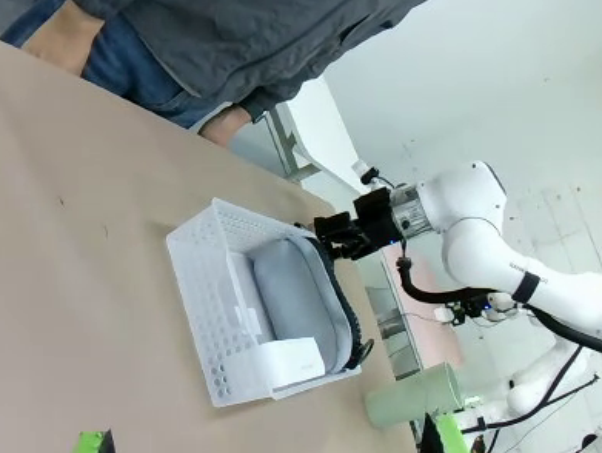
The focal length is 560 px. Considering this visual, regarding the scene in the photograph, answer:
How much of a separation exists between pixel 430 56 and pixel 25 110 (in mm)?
2660

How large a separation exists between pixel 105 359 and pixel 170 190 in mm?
263

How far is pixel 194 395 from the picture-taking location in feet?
1.72

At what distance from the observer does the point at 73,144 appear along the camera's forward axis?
510 mm

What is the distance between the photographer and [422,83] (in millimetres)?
3018

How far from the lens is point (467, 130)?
3431 mm

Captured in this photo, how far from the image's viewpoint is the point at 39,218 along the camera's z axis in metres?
0.43

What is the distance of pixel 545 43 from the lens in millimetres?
2870

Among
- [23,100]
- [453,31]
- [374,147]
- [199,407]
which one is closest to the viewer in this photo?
[23,100]

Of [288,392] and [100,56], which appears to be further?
[100,56]

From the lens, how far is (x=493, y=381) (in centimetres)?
303.4

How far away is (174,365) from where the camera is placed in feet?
1.69

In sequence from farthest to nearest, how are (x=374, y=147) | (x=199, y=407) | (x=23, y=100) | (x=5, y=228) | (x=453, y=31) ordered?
(x=374, y=147), (x=453, y=31), (x=199, y=407), (x=23, y=100), (x=5, y=228)

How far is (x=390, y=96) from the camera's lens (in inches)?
120.71

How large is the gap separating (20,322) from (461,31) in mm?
2752

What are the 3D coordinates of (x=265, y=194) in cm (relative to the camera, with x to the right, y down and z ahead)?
(-5.7, -5.2, 91.4)

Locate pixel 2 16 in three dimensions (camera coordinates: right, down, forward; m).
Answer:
(-1.121, -0.840, 1.838)

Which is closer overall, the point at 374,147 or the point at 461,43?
the point at 461,43

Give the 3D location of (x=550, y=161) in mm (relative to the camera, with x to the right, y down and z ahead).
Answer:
(1516, -409, 3155)

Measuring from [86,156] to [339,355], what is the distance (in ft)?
1.26

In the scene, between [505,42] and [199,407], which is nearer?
[199,407]

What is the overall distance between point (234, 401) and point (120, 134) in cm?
31.7

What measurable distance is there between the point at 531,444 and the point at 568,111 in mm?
1974
